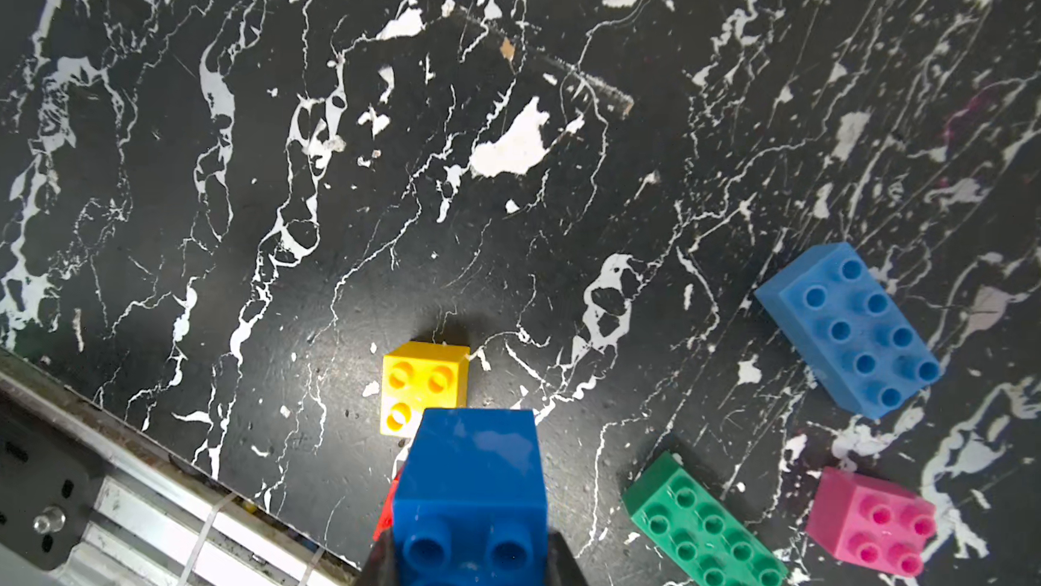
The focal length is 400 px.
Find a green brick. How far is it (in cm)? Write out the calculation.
Location: (701, 542)
Endpoints: (676, 564), (728, 512)
Span in pixels = sqrt((728 - 676)^2 + (564 - 512)^2) = 74 px
Real span ≈ 3.1 cm
Depth = focal length * real span / span in pixels = 400 * 3.1 / 74 = 16.8 cm
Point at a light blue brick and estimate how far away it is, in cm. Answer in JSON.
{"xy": [849, 328], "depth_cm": 16.0}
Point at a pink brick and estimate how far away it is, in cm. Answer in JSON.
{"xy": [867, 524], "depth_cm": 17.0}
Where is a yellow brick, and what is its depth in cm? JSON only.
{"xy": [418, 379], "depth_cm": 16.4}
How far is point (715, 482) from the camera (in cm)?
19.4
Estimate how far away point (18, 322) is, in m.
0.225
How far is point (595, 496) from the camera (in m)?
0.201
